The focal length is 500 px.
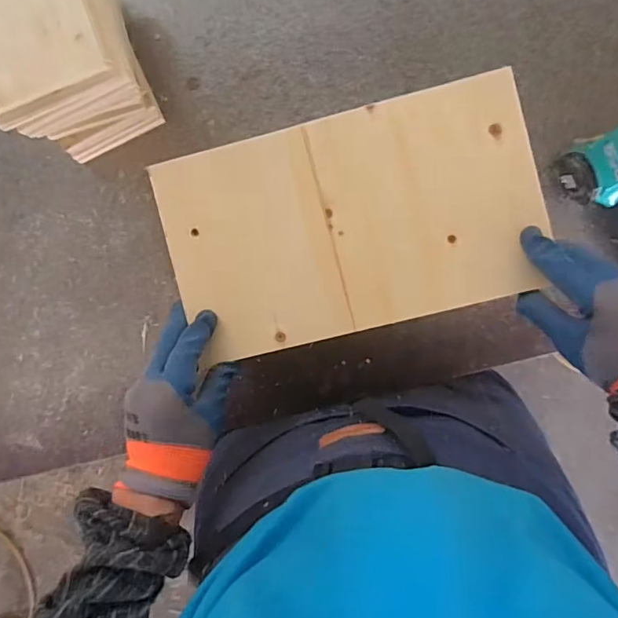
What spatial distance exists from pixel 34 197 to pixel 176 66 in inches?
9.47

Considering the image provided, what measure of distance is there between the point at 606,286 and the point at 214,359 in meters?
0.339

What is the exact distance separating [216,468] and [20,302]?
32.4 centimetres

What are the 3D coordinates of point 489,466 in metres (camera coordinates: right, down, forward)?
(0.152, 0.133, 0.442)

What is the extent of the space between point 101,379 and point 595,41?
708mm

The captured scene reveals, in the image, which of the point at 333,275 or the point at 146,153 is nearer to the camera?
the point at 333,275

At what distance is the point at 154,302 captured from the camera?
1.979 ft

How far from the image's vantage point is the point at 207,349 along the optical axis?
475 millimetres

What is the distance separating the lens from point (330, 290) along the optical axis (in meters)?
0.473

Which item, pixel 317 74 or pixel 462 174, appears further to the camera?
pixel 317 74

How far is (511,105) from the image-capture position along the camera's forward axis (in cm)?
45.2

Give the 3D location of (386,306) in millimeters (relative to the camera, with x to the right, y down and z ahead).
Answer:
(71, -4, 476)

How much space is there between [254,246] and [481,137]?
232 mm

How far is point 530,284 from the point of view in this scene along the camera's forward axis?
46.8cm

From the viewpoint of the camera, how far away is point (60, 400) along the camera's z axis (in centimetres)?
61.3

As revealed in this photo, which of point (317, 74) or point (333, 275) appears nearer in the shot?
point (333, 275)

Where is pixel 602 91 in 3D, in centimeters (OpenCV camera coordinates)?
(32.9, -24.8, 56.9)

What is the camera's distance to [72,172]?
1.904ft

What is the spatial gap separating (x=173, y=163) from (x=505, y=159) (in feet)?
1.004

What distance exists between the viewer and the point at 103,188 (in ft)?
1.924

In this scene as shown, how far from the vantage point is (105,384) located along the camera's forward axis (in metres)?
0.619
